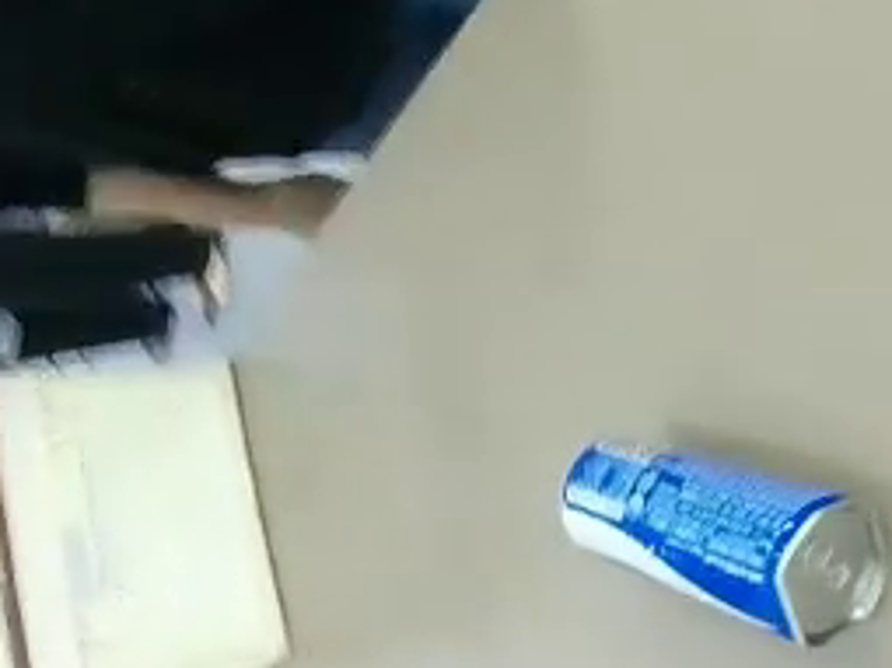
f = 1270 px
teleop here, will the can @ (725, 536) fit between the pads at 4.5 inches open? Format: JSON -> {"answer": true}
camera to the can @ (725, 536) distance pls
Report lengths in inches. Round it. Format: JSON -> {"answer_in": 16}
